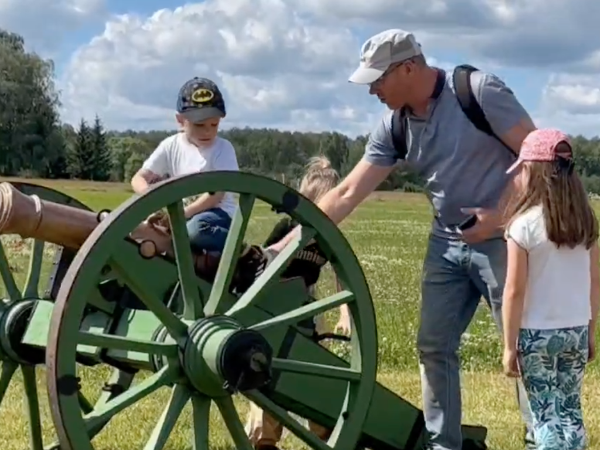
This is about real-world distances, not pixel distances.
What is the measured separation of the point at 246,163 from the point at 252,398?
312 cm

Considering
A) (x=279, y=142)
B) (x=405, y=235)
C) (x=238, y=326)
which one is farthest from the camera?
(x=405, y=235)

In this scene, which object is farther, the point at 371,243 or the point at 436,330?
the point at 371,243

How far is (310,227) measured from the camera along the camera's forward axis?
4430 millimetres

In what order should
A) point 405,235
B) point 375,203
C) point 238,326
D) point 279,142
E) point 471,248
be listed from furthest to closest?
point 375,203
point 405,235
point 279,142
point 471,248
point 238,326

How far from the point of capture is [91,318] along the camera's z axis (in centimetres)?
461

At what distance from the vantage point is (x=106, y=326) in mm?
4555

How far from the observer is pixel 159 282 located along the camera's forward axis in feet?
14.6

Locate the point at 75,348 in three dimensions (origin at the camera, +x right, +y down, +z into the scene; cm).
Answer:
(-75, 41, 381)

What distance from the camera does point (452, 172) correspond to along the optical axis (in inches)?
203

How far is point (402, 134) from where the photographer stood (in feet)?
17.4

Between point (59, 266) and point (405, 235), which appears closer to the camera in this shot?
point (59, 266)

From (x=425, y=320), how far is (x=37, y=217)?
1.99 m

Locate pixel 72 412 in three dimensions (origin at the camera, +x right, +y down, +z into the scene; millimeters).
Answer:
(-760, 629, 3842)

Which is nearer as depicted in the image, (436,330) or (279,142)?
(436,330)

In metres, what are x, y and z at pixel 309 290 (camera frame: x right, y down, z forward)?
(0.04, 0.30, 5.21)

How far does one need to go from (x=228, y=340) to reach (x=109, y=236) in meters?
0.59

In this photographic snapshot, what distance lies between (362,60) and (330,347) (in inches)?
185

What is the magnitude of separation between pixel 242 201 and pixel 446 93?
1286mm

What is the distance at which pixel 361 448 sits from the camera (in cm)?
518

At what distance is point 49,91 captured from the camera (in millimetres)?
64375

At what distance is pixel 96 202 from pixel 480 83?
29.0m

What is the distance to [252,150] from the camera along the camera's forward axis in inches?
454
